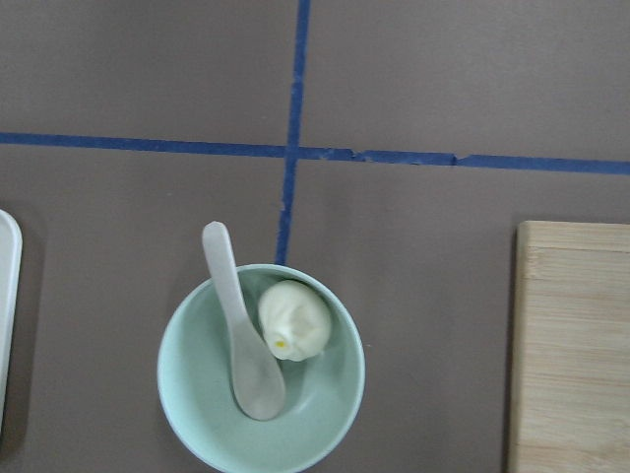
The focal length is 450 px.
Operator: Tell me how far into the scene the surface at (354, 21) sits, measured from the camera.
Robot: 37.4 centimetres.
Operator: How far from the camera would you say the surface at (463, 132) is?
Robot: 35.5 centimetres.
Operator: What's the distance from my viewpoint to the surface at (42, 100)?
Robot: 39.9 centimetres.
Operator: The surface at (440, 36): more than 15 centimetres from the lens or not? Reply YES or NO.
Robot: YES.
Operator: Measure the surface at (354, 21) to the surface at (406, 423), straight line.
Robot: 32.0 centimetres.
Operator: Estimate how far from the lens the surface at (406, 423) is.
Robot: 33.8 centimetres.
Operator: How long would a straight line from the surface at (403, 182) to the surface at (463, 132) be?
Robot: 6.1 centimetres.
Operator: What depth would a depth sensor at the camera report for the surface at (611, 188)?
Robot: 33.9 centimetres.
